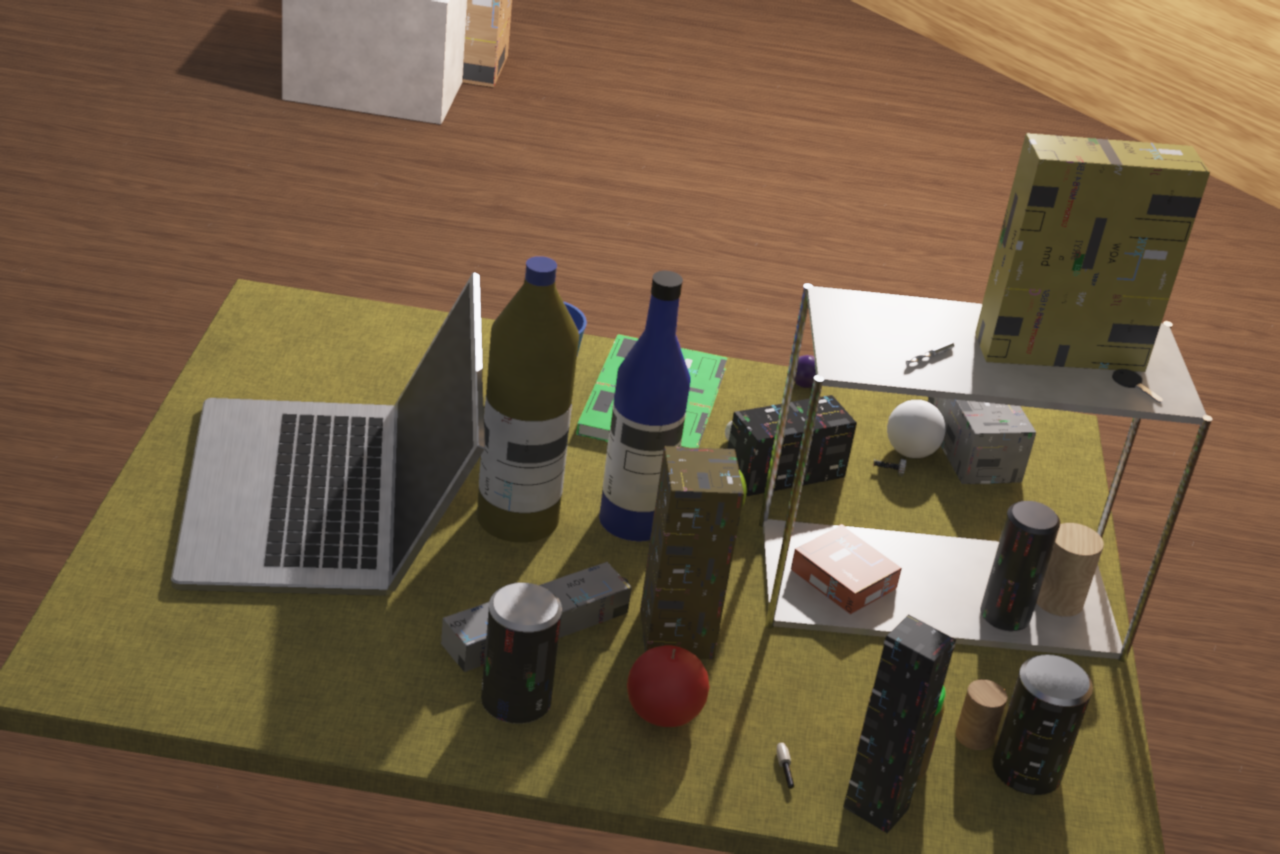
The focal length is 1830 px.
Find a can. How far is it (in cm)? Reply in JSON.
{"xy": [1019, 565], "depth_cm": 181.8}
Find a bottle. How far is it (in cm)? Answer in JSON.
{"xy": [527, 410], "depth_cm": 181.7}
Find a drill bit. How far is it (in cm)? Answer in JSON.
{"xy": [931, 353], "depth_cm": 172.5}
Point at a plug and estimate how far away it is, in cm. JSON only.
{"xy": [785, 763], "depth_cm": 168.0}
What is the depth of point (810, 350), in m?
3.556
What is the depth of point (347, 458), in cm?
197.9
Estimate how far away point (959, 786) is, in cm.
169.3
